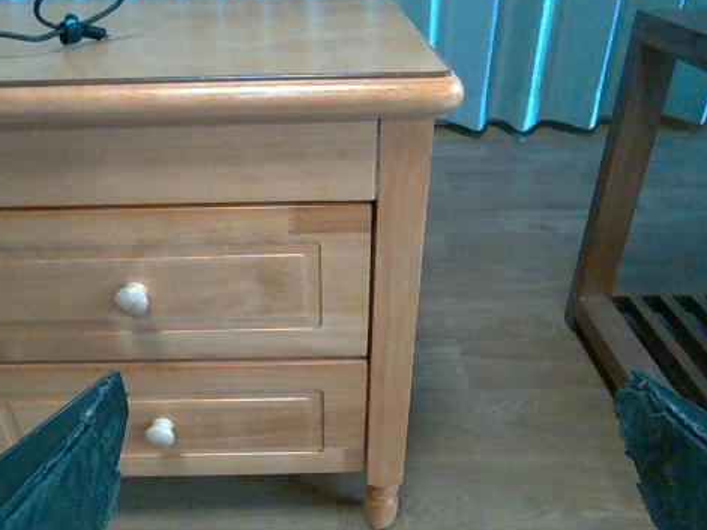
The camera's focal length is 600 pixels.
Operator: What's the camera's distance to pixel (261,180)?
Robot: Depth: 414 millimeters.
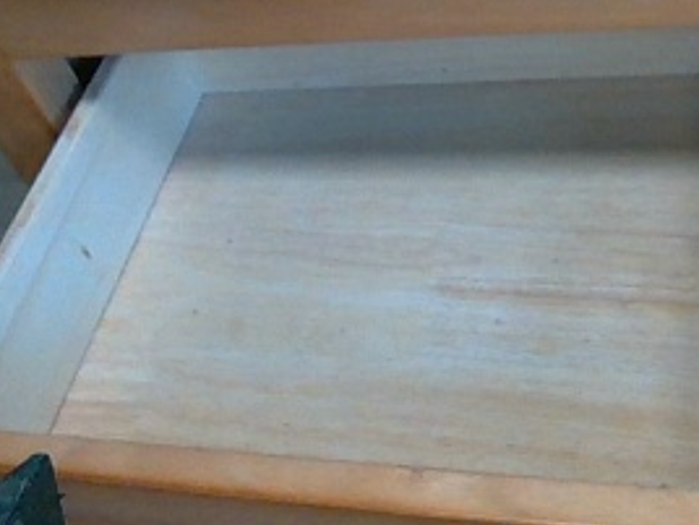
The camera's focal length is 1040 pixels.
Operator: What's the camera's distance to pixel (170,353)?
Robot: Depth: 472 millimeters.
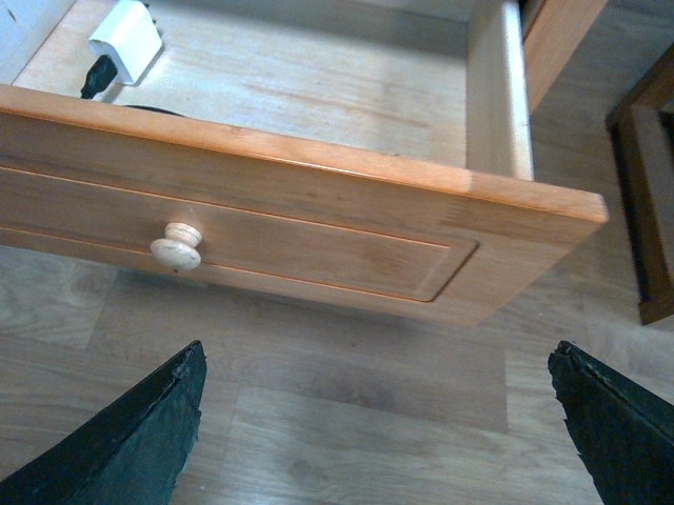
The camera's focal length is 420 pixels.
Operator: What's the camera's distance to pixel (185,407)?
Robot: Depth: 89 millimeters.
